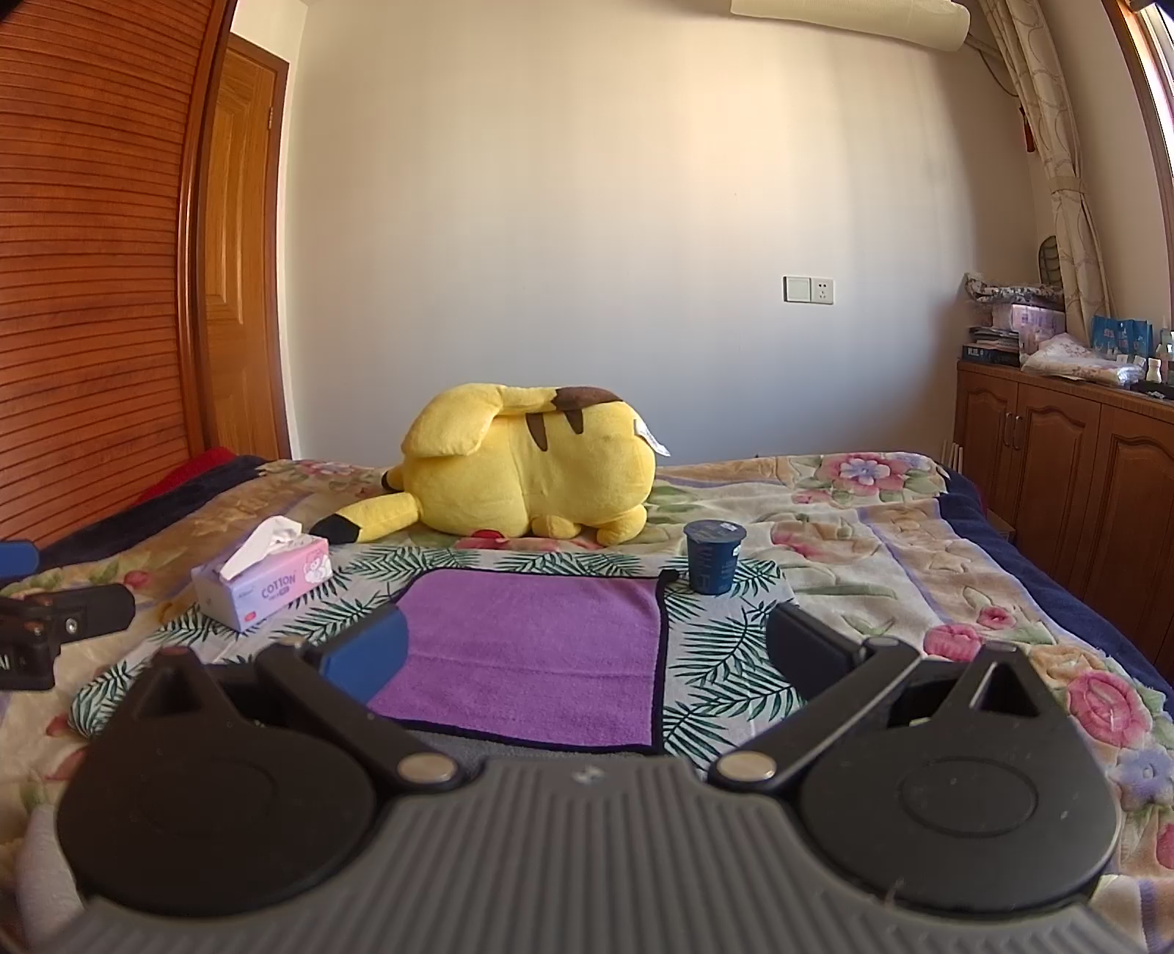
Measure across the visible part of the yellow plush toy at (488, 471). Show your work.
True size ≈ 21.5 cm
Edges: (488, 529), (489, 385)
Size in the image = √((489 - 488)² + (529 - 385)²) = 144 px
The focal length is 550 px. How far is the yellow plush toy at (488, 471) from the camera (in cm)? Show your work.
Distance from the camera = focal length · true size / size in the image = 550 · 21.5 / 144 = 82.1 cm
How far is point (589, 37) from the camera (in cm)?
142.8
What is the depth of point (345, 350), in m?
1.84
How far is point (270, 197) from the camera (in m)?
1.62
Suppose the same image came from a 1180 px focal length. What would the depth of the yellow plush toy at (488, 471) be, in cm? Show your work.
Distance from the camera = focal length · true size / size in the image = 1180 · 21.5 / 144 = 176.2 cm
